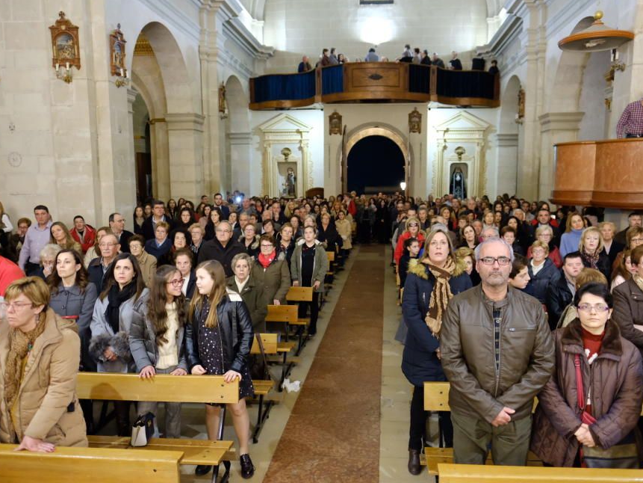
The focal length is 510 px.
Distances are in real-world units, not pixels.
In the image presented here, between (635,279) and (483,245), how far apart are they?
5.98 ft

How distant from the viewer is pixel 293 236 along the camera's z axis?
8.36m

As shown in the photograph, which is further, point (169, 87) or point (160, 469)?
point (169, 87)

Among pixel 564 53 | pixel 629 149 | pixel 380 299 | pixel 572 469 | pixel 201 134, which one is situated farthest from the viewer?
pixel 201 134

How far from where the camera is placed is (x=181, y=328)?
3994 millimetres

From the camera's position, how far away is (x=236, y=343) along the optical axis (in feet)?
13.1

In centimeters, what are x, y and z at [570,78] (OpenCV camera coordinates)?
(647, -423, 1312)

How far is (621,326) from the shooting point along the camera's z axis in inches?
146

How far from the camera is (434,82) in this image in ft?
63.4

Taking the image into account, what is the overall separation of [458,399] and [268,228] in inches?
213

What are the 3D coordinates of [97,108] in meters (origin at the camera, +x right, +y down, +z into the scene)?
(-4.06, -2.41, 9.48)

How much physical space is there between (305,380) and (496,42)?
685 inches

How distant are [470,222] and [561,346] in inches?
230

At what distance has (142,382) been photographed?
381 centimetres

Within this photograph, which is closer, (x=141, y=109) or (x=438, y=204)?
(x=438, y=204)

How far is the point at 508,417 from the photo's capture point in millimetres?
2726

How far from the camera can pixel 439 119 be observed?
2189 centimetres

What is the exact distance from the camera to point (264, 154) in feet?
74.0

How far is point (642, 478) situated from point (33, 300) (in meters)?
3.30

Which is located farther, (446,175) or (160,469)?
(446,175)

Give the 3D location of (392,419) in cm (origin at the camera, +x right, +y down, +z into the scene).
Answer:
(68, 169, 487)

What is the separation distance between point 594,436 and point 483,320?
0.85 metres

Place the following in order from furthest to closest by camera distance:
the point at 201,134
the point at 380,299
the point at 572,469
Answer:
the point at 201,134
the point at 380,299
the point at 572,469
